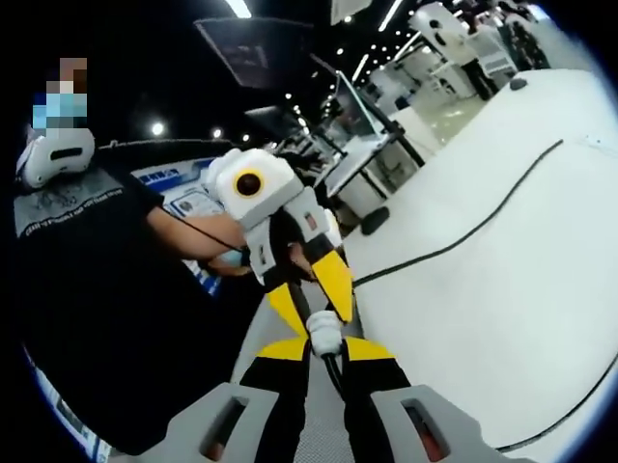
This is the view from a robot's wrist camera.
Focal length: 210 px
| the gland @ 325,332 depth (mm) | 113 |
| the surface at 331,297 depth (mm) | 155 |
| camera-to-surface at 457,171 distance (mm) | 394 |
